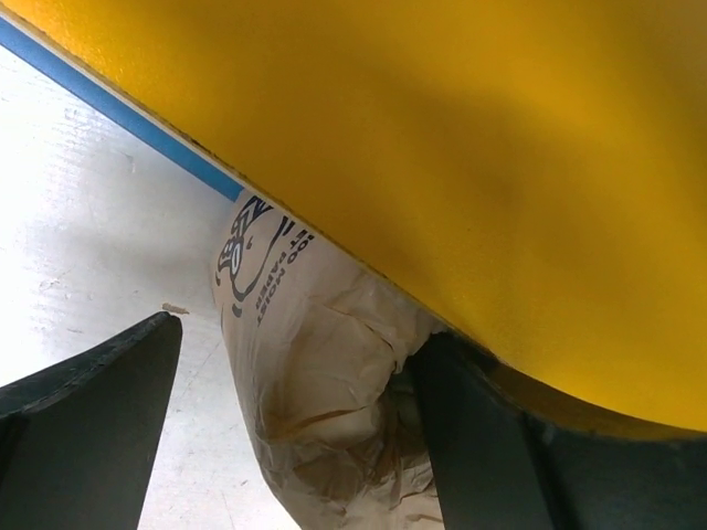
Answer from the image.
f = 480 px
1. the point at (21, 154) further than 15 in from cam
no
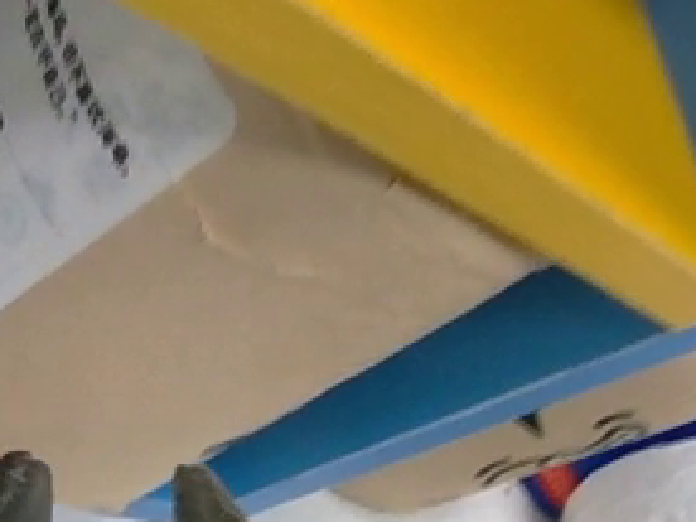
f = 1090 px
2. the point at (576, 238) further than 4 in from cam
yes
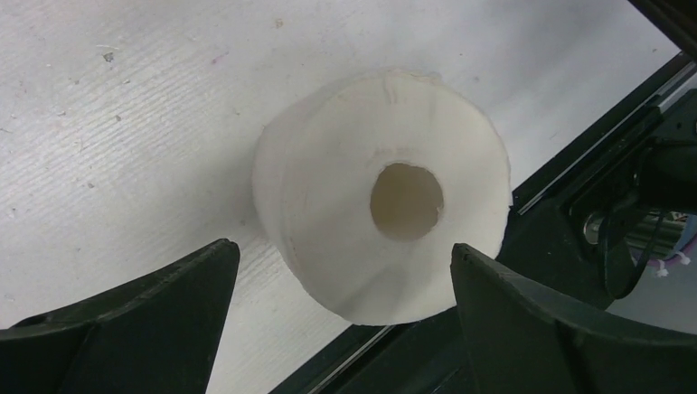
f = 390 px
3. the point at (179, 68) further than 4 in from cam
yes
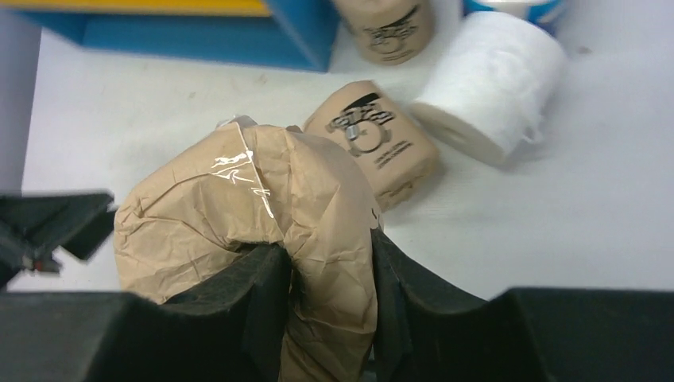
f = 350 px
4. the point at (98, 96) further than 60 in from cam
no
